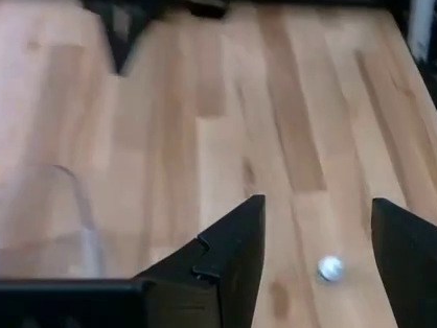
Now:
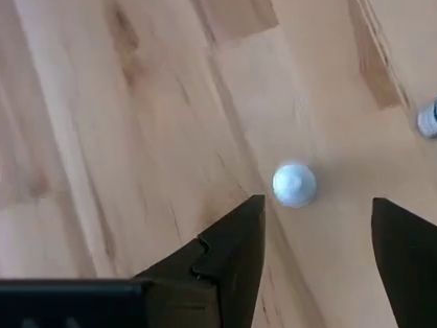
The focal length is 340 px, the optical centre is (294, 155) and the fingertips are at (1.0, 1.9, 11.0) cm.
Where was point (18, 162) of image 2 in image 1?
[176, 226]
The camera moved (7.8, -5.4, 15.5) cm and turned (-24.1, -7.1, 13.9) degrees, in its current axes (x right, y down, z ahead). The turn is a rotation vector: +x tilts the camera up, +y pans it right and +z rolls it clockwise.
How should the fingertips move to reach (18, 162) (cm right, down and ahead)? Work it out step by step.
Match in image 1: (176, 226)
Lens distortion: small
Without the rotation = (176, 226) rotated by (24.1, 7.1, -13.9) degrees = (225, 103)
Disparity in x = 225 - 18 = 207 px
Pixels from centre = 225 - 294 = -69 px
Depth = (focal length * move right - pixels from centre * move ahead) / disparity = (340 * 7.8 - (-69) * 15.5) / 207 = (2652 - (-1069.5)) / 207 = 3721.5 / 207 = 18.0 cm
Right of the camera: about -14.8 cm
Down from the camera: about 0.4 cm
From the fingertips = (right, down, depth) - fingertips = (-14.8, 0.4, 18.0) - (1.0, 1.9, 11.0) = (-15.8, -1.5, 7.0) cm
Would the fingertips close on that exact spot? no
